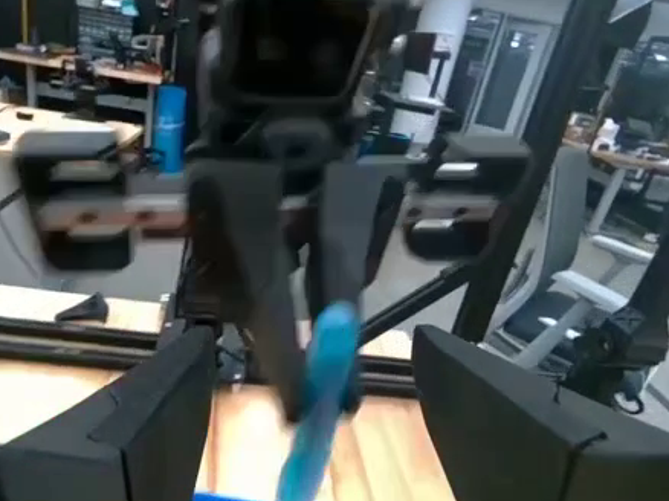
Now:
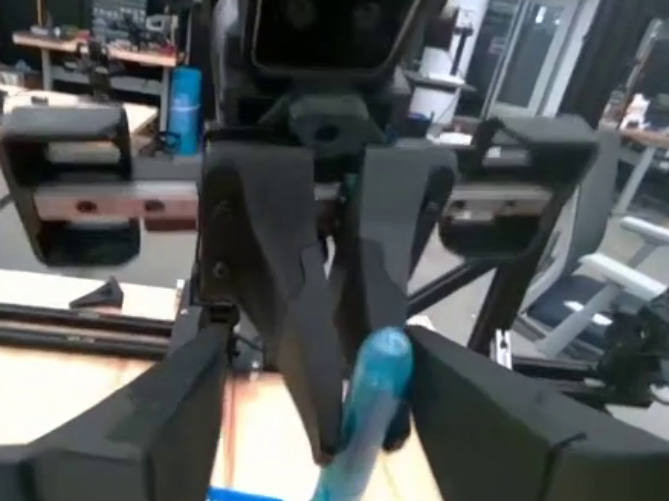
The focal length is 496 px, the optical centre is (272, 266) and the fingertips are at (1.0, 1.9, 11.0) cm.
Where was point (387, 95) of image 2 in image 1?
[348, 118]
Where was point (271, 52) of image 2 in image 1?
[247, 83]
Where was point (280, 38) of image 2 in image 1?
[255, 72]
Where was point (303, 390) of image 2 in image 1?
[272, 373]
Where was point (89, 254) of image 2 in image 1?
[89, 259]
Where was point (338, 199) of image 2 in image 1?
[308, 208]
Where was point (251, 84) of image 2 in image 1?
[230, 110]
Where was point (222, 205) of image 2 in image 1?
[203, 215]
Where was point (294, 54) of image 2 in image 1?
[266, 84]
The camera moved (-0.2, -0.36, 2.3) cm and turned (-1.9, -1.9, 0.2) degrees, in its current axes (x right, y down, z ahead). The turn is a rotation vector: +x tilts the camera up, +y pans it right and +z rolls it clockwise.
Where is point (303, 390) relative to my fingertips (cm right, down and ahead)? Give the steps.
Same point in image 1: (272, 373)
Lens distortion: small
Without the rotation = (272, 373) rotated by (1.9, 1.9, -0.2) degrees = (289, 356)
Disparity in y = 356 - 390 = -34 px
Pixels from centre = 356 - 266 = 90 px
Depth = (focal length * move down - pixels from centre * move ahead) / disparity = (496 * (-0.36) - 90 * 2.3) / (-34) = (-178.56 - 207) / (-34) = -385.56 / (-34) = 11.3 cm
Right of the camera = (x - centre x) * depth / focal length = (303 - 272) * 11.3 / 496 = 0.7 cm
Down from the camera = (y - centre y) * depth / focal length = (390 - 266) * 11.3 / 496 = 2.8 cm
Offset = (right, down, depth) - fingertips = (0.7, 2.8, 11.3) - (1.0, 1.9, 11.0) = (-0.3, 0.9, 0.3) cm
If I closed now, would that point be between the fingertips? maybe
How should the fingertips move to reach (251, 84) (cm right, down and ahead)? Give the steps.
Same point in image 1: (230, 110)
Lens distortion: small
Without the rotation = (230, 110) rotated by (1.9, 1.9, -0.2) degrees = (246, 92)
Disparity in y = 92 - 84 = 8 px, too small to triangulate
Depth by eye ≈ 15.0 cm
Right of the camera = (x - centre x) * depth / focal length = (251 - 272) * 15.0 / 496 = -0.6 cm
Down from the camera = (y - centre y) * depth / focal length = (84 - 266) * 15.0 / 496 = -5.5 cm
Offset = (right, down, depth) - fingertips = (-0.6, -5.5, 15.0) - (1.0, 1.9, 11.0) = (-1.6, -7.4, 4.0) cm
If I closed now, would that point be between the fingertips? no
